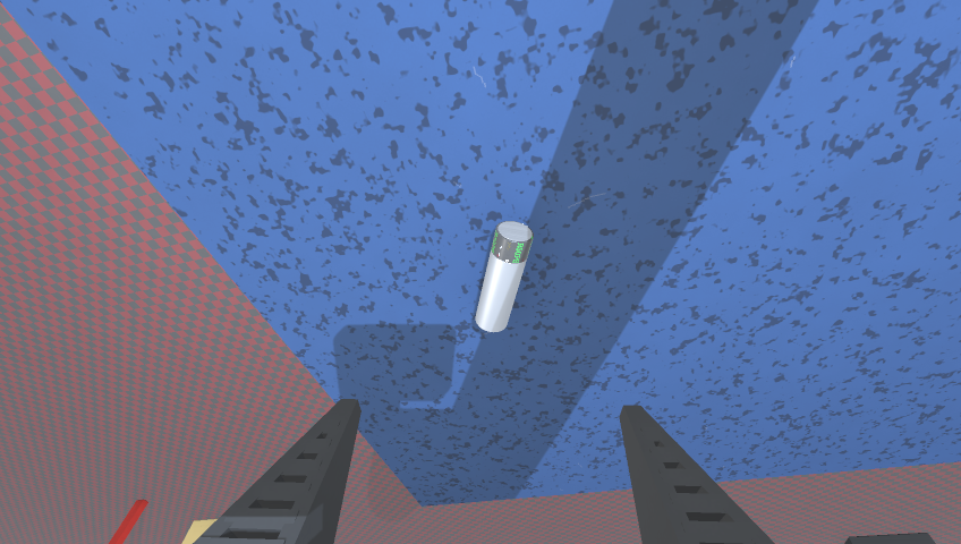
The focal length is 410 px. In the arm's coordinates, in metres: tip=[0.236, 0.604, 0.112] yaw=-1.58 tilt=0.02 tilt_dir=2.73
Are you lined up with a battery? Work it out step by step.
Battery: at (503, 274)
Spot straight below the gripper: (494, 168)
Offset right in the picture ≈ 0.005 m
Offset up in the picture ≈ -0.054 m
Picture right, in the arm's axes = (cos(yaw), sin(yaw)) = (cos(-1.58), sin(-1.58)) = (-0.009, -1.000)
Picture up, in the arm's axes = (-sin(yaw), cos(yaw)) = (1.000, -0.009)
Move = offset right · picture right + offset up · picture up = 0.005 · (-0.009, -1.000) + (-0.054) · (1.000, -0.009) = (-0.054, -0.005) m
New position = tip + move = (0.236, 0.604) + (-0.054, -0.005) = (0.182, 0.599) m
Distance to move = √((-0.054)² + (-0.005)²) = 0.054 m
Lined up (within 0.02 m)? 0.054 ≥ 0.02, so no
